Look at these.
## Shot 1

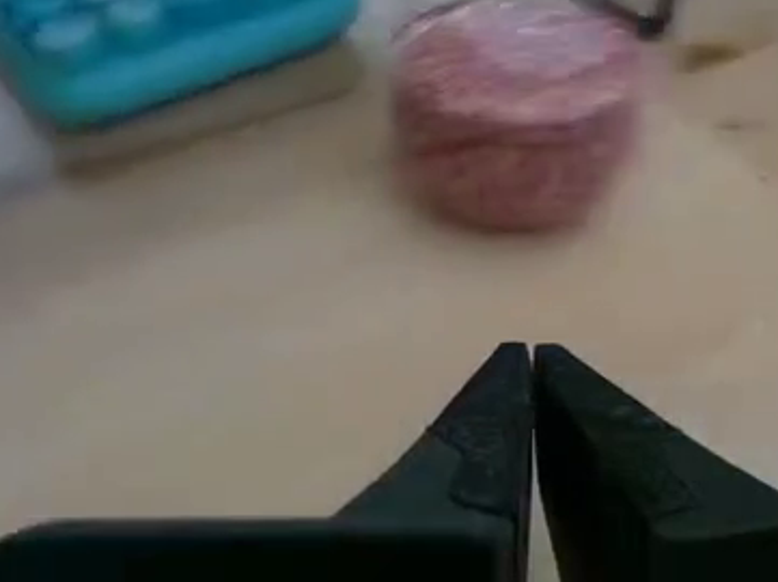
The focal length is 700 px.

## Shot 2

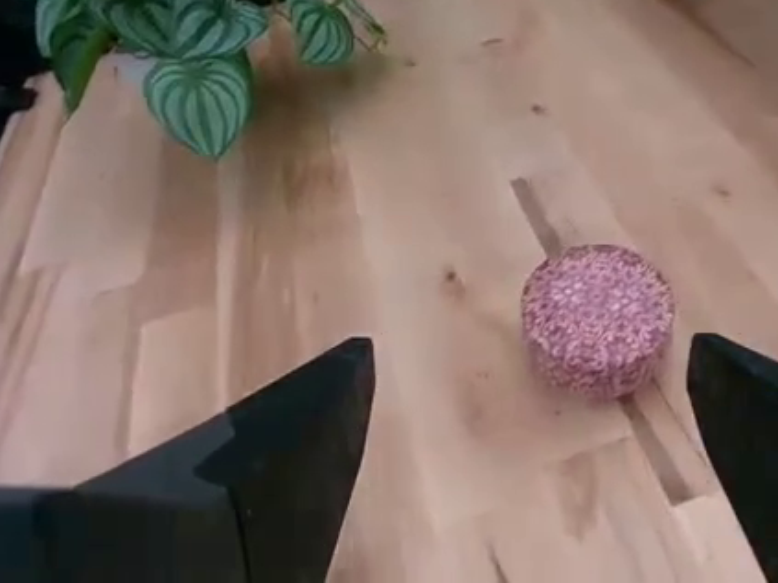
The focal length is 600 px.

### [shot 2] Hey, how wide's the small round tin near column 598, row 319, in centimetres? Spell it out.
Six centimetres.

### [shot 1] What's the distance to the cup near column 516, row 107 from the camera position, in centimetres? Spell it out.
Sixteen centimetres.

